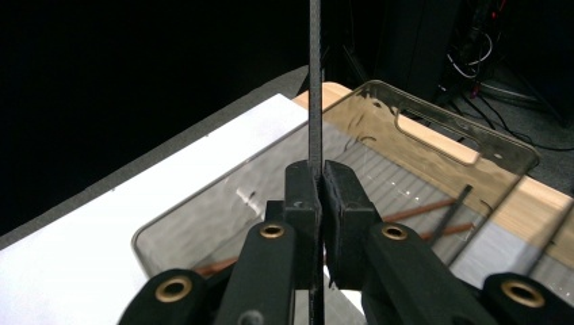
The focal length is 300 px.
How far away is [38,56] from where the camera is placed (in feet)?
2.970

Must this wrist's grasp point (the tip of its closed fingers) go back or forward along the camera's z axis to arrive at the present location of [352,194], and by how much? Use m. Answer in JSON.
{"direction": "back", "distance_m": 0.034}

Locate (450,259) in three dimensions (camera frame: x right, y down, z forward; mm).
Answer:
(133, 79, 238)

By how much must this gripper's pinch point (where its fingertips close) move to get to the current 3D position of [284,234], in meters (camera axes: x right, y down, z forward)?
(-0.009, 0.010, -0.045)

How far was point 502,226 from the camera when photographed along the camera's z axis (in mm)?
254

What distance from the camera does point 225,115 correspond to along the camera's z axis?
4.734 feet

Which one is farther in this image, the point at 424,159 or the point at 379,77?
the point at 379,77

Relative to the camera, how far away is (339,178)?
8.7 centimetres

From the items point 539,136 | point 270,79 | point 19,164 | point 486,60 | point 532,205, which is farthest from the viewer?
point 270,79

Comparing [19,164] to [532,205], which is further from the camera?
[19,164]

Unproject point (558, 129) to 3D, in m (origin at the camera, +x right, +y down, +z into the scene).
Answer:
(1.123, -0.137, 1.209)

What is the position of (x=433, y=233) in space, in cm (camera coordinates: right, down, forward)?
(12.8, 6.2, 25.6)

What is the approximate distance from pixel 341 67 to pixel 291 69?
0.337 m

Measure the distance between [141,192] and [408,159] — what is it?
294 mm

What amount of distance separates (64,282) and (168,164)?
0.151 metres

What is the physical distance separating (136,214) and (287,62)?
140.7 centimetres

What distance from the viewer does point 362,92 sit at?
30.1 centimetres

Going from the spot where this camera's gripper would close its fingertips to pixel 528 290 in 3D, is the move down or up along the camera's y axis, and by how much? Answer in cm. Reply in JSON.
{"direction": "down", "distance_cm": 1.8}

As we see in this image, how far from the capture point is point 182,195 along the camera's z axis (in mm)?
320

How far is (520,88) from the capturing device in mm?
1348

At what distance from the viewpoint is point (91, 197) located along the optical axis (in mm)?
1201

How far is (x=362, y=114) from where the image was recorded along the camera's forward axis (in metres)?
0.323

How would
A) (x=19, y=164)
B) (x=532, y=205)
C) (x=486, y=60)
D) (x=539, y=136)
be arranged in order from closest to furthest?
1. (x=532, y=205)
2. (x=19, y=164)
3. (x=539, y=136)
4. (x=486, y=60)

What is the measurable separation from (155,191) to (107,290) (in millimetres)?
108

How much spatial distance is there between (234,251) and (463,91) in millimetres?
1491

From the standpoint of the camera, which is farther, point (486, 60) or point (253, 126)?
point (486, 60)

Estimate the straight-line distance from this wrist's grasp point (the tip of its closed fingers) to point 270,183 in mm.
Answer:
166
